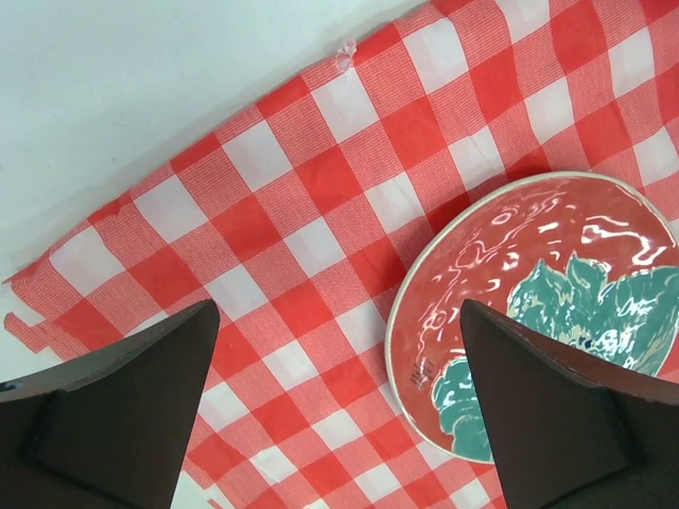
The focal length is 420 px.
Best lateral move for the gripper to line up with the cloth at [293, 217]: left.
Since the cloth at [293, 217] won't move, the teal flower at [623, 320] must go to the left in the image to meet it.
Sliding the teal flower at [623, 320] over to the cloth at [293, 217] would move it in the image in this vertical direction: up.
